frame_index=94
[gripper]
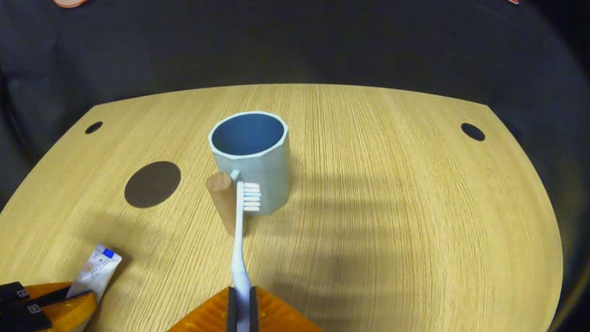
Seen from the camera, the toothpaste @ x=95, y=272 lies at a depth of 17cm.
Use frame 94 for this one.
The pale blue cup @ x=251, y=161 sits 21cm from the camera.
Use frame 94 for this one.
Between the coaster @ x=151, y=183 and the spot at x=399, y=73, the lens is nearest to the coaster @ x=151, y=183.
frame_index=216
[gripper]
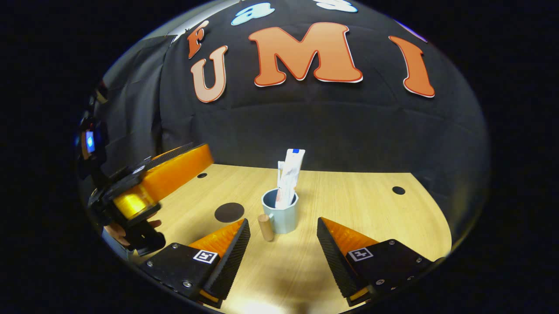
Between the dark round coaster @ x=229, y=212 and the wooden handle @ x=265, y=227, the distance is 18cm.
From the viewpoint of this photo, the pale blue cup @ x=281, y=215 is 24cm away.
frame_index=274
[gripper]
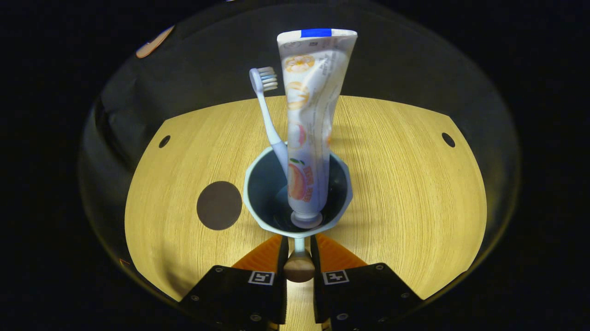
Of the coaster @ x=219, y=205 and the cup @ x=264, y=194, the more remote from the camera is the coaster.
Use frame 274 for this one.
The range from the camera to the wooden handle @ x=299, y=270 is 8cm.
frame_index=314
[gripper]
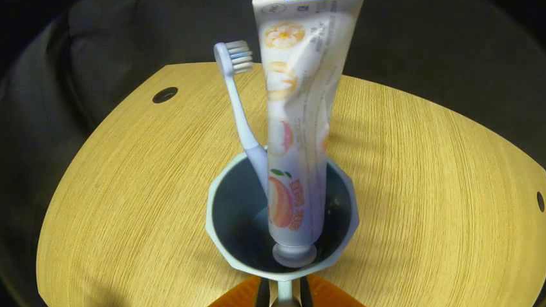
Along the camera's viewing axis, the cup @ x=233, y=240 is 10cm out.
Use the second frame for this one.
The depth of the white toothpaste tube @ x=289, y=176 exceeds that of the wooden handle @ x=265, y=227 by 7cm.
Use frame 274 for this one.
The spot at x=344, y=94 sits 32cm from the camera.
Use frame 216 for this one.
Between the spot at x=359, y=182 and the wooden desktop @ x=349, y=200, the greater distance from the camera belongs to the spot at x=359, y=182.
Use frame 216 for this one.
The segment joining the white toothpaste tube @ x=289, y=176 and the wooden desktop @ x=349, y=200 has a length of 21cm.
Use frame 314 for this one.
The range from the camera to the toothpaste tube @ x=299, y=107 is 7cm.
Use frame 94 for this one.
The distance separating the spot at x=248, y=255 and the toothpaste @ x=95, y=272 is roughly 17cm.
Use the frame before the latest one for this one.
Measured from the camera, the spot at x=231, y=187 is 23cm away.
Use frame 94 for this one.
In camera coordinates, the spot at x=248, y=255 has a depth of 23cm.
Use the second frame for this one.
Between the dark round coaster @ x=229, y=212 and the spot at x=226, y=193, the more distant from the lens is the spot at x=226, y=193.
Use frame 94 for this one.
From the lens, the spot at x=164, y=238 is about 24cm away.
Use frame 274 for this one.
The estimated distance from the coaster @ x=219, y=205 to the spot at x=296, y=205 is 18cm.
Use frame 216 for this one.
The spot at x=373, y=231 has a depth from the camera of 22cm.
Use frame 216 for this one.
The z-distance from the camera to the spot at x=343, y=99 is 36cm.
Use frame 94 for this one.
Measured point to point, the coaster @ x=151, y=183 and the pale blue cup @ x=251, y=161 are 19cm apart.
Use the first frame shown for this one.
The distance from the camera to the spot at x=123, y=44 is 39cm.
